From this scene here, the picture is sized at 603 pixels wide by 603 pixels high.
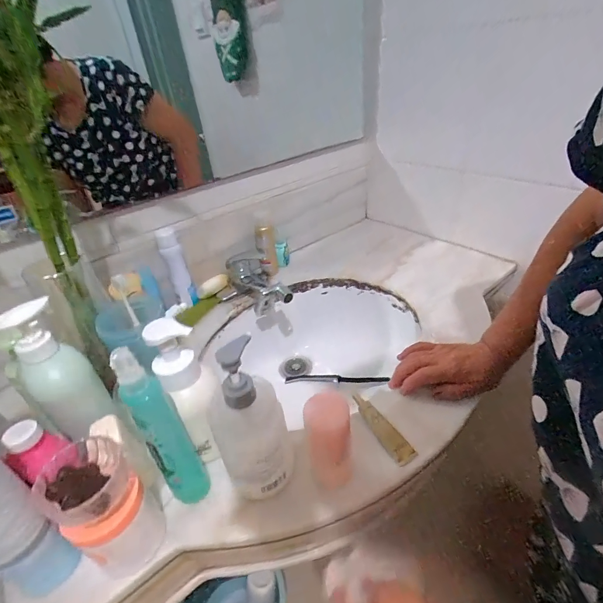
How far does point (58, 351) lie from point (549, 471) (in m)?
0.505

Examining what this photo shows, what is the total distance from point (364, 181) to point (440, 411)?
641mm

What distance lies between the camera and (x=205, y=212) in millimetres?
689

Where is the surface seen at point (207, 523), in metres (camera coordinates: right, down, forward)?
(-0.102, 0.240, 0.376)

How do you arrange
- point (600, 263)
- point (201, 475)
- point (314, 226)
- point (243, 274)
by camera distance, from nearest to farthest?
point (600, 263) < point (201, 475) < point (243, 274) < point (314, 226)

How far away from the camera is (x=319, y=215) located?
87.7 centimetres

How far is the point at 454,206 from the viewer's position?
0.863m

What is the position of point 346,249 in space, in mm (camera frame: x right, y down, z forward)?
(111, -129, 856)

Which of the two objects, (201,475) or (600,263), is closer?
(600,263)

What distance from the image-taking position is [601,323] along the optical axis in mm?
237

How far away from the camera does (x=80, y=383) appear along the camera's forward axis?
0.412 m

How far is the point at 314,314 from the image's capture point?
0.796 metres

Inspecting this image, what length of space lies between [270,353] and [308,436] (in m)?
0.361

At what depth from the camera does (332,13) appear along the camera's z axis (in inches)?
23.91

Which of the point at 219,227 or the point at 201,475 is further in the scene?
the point at 219,227

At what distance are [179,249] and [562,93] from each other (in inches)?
27.79

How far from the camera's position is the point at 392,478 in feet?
1.335

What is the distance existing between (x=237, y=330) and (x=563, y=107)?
718 millimetres

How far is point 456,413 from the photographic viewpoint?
1.522 feet

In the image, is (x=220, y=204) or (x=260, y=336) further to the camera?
(x=260, y=336)

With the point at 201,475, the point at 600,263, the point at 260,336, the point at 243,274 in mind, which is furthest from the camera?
the point at 260,336

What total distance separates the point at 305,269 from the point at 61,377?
1.729 ft

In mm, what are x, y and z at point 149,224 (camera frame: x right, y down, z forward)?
(-278, -142, 638)
